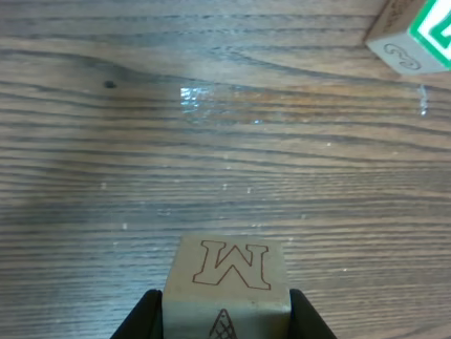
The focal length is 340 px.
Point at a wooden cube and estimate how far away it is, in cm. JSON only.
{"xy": [227, 300], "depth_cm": 7.7}
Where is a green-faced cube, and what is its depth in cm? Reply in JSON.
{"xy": [425, 30], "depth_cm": 14.2}
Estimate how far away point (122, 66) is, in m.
0.151
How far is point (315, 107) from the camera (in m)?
0.173
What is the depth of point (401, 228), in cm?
20.3
